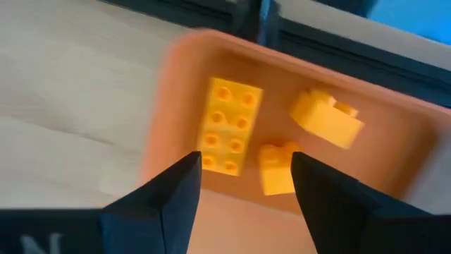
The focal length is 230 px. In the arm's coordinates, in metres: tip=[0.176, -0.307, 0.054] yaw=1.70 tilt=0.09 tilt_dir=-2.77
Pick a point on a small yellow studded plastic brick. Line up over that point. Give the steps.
Small yellow studded plastic brick: at (275, 156)
Where the gripper would land: (244, 139)
Gap right in the picture ≈ 0.022 m
Gap up in the picture ≈ -0.015 m
Picture right, in the arm's axes = (cos(yaw), sin(yaw)) = (cos(1.70), sin(1.70)) = (-0.129, 0.992)
Picture up, in the arm's axes = (-sin(yaw), cos(yaw)) = (-0.992, -0.129)
Move = gap right · picture right + gap up · picture up = 0.022 · (-0.129, 0.992) + (-0.015) · (-0.992, -0.129) = (0.012, 0.024) m
New position = tip + move = (0.176, -0.307) + (0.012, 0.024) = (0.188, -0.283) m
Length of the move = √(0.012² + 0.024²) = 0.027 m
Lined up before moving (within 0.02 m)? 0.027 ≥ 0.02, so no
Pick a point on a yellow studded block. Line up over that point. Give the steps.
Yellow studded block: at (234, 98)
Where the gripper would land: (244, 139)
Gap right in the picture ≈ -0.007 m
Gap up in the picture ≈ 0.026 m
Picture right, in the arm's axes = (cos(yaw), sin(yaw)) = (cos(1.70), sin(1.70)) = (-0.129, 0.992)
Picture up, in the arm's axes = (-sin(yaw), cos(yaw)) = (-0.992, -0.129)
Move = gap right · picture right + gap up · picture up = -0.007 · (-0.129, 0.992) + 0.026 · (-0.992, -0.129) = (-0.025, -0.010) m
New position = tip + move = (0.176, -0.307) + (-0.025, -0.010) = (0.151, -0.317) m
Length of the move = √((-0.025)² + (-0.010)²) = 0.027 m
Lined up before moving (within 0.02 m)? 0.027 ≥ 0.02, so no
